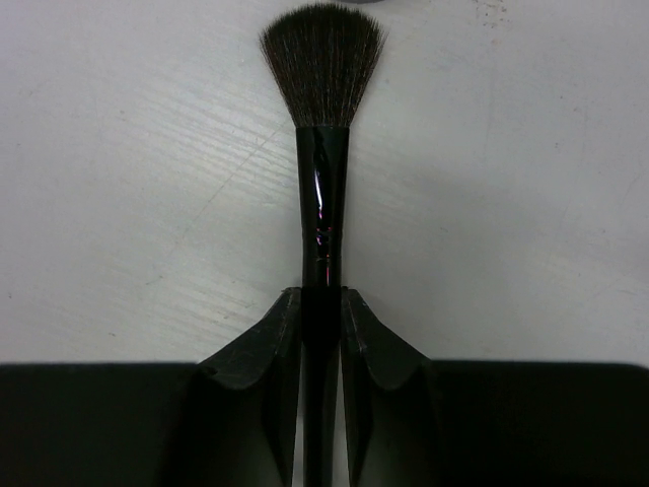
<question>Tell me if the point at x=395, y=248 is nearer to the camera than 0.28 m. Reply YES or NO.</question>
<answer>YES</answer>
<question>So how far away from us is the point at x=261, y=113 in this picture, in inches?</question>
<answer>Depth: 5.7 in.</answer>
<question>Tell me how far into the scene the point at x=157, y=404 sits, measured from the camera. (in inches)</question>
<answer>1.3 in.</answer>
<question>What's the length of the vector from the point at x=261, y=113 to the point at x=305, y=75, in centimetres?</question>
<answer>I'd say 2.1 cm.</answer>
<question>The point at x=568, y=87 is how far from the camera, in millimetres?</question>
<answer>Somewhere near 145 mm.</answer>
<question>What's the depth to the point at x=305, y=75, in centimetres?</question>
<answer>The point at x=305, y=75 sits about 13.7 cm away.</answer>
